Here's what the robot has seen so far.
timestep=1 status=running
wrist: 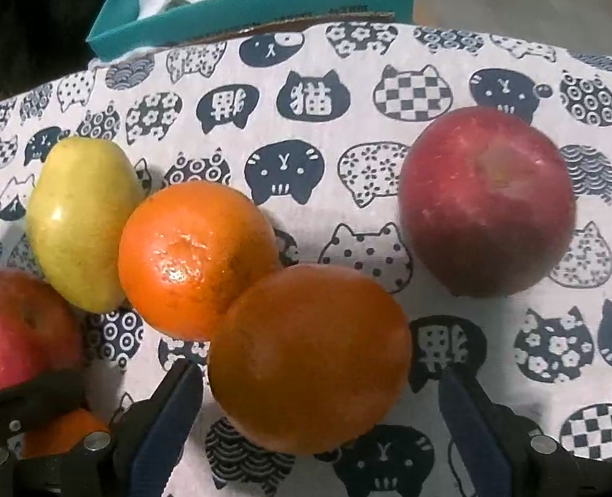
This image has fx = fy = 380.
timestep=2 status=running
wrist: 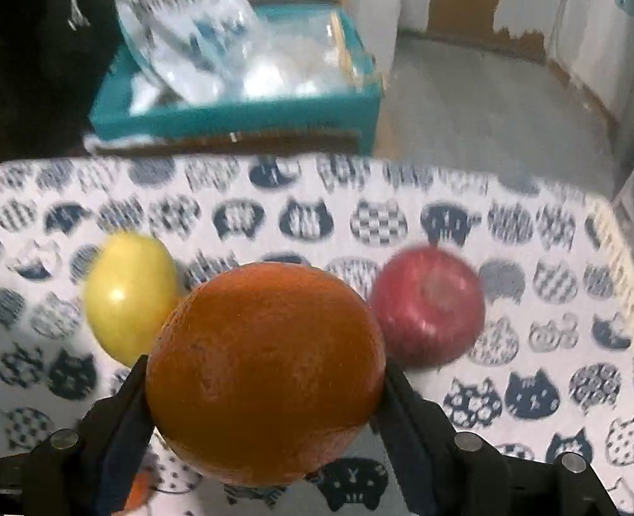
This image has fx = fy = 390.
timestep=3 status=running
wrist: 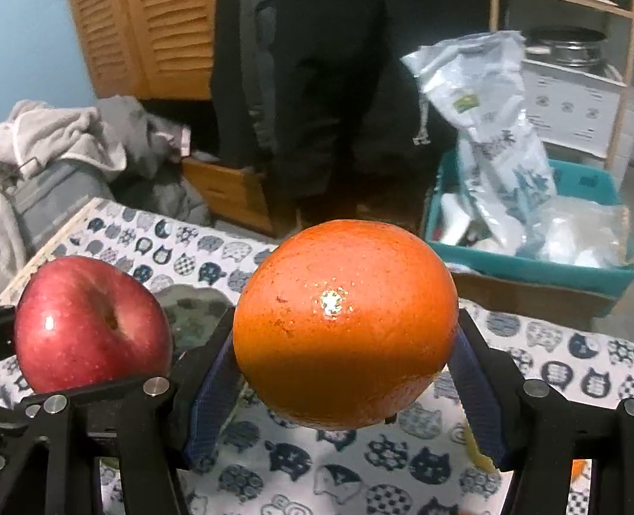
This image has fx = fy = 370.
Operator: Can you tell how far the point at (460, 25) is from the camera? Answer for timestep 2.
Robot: 130.8 cm
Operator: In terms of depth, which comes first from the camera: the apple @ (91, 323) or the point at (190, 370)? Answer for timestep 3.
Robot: the point at (190, 370)
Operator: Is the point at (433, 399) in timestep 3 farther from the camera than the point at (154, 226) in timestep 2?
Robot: yes
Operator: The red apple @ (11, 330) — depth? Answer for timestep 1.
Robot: 11.3 cm
